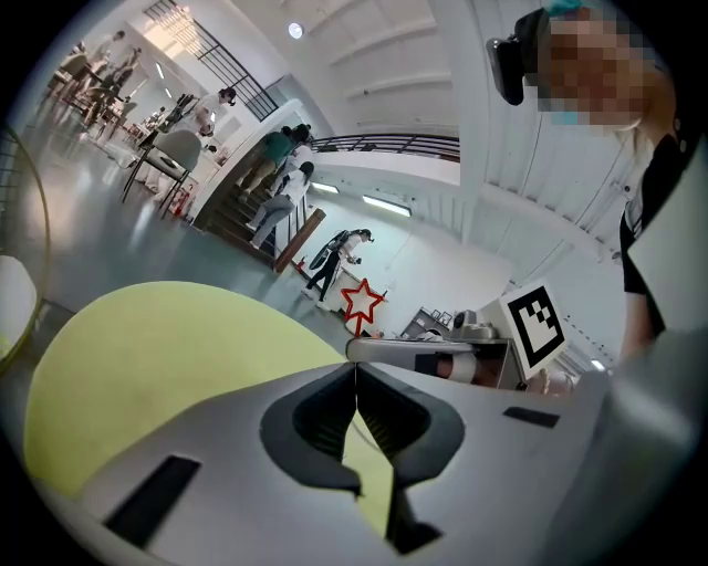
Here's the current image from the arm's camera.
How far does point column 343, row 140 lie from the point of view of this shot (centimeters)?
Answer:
362.4
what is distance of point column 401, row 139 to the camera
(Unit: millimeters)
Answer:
2582
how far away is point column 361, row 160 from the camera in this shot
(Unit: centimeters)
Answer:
262.9
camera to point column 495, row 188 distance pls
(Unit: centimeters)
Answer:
143.6
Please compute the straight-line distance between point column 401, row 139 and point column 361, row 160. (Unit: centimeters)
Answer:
95.8
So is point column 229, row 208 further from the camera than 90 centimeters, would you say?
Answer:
Yes
